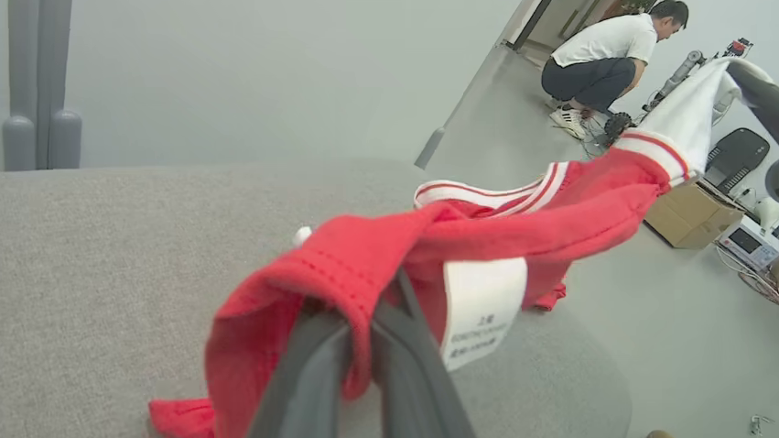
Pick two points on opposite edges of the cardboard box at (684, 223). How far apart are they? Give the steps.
Real size ≈ 31.2 cm
Edge pixels: (669, 242), (714, 191)
Apparent size = √((714 - 669)² + (242 - 191)²) = 68 px
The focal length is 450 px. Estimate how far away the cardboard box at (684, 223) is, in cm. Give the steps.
Depth = focal length × real size / apparent size = 450 × 31.2 / 68 = 206.5 cm
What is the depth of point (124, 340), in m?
0.31
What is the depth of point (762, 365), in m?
1.66
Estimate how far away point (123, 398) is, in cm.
28.0
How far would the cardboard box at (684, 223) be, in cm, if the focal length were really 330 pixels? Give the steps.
Depth = focal length × real size / apparent size = 330 × 31.2 / 68 = 151.4 cm
